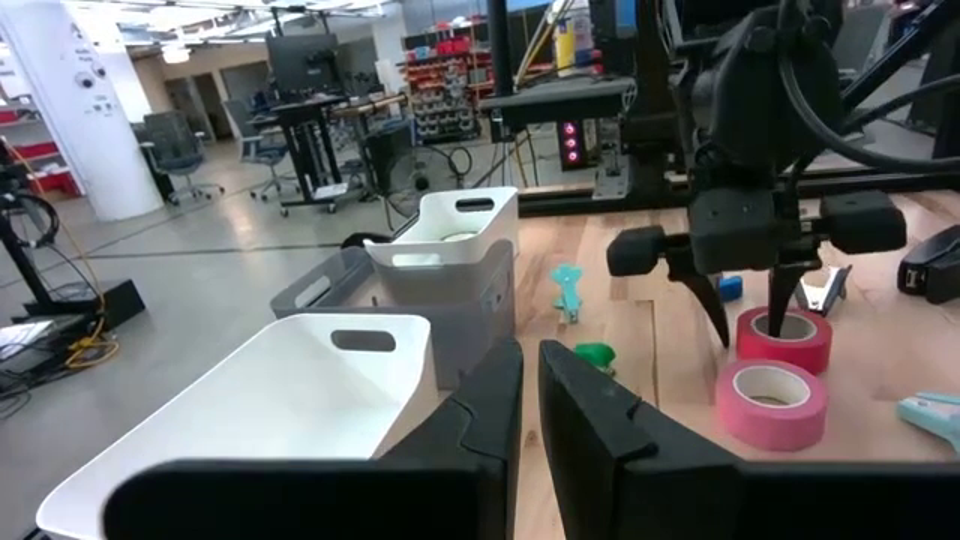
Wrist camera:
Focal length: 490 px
(1) Would the part of the small white bin at (321, 392) be in the half of this photo touching the neighbouring image if the neighbour went on the right?
Solution: no
(2) With columns numbered from the left edge, is the column shift that would bring the tape to the centre positive or negative?
Solution: negative
(3) Should the gripper head right in the camera's view if it wants to get sideways closer to the red roll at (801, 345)?
Solution: yes
